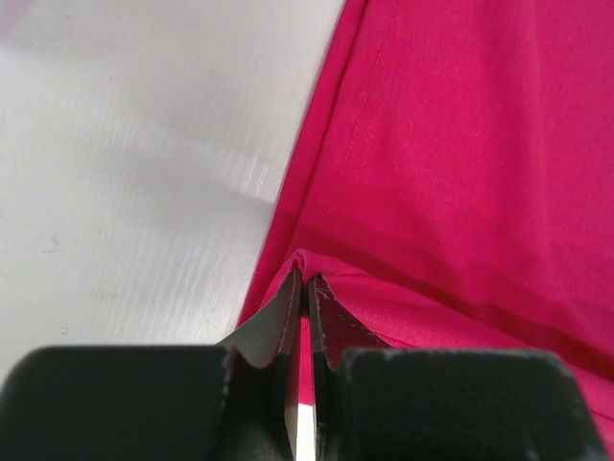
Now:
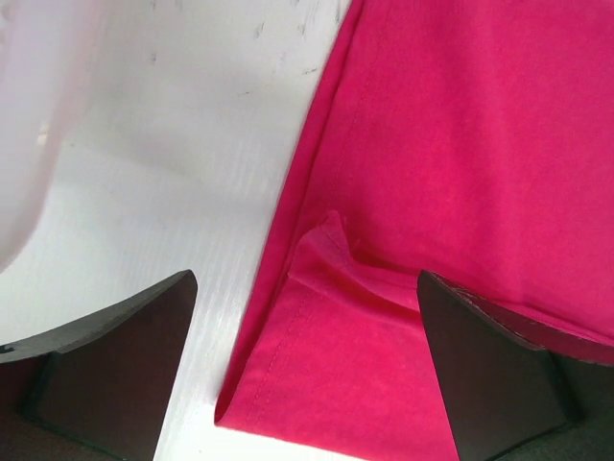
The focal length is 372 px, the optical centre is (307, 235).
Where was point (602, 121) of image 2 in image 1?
out of view
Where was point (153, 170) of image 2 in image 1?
[167, 79]
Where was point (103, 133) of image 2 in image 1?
[111, 32]
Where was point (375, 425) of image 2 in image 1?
hidden
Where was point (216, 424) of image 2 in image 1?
hidden
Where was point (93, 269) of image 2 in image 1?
[96, 189]
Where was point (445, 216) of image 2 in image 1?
[473, 149]
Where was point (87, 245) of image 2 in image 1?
[90, 161]
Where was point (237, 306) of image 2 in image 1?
[251, 238]
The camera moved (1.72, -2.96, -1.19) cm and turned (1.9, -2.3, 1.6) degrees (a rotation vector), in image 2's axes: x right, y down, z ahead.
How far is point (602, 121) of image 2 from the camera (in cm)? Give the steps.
Match in image 1: out of view, so can't triangulate
Depth ≈ 19.5 cm
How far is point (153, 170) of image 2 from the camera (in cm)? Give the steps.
Match in image 1: (167, 79)
Lens distortion: small
With the camera's turn undone = (167, 79) rotated by (-1.9, 2.3, -1.6) degrees = (181, 99)
Parallax in y = 99 - 170 = -71 px
Pixels from centre = 99 - 235 = -136 px
Depth = (focal length * move down - pixels from centre * move ahead) / parallax = (372 * (-2.96) - (-136) * (-1.19)) / (-71) = (-1101.12 - 161.84) / (-71) = -1262.96 / (-71) = 17.8 cm
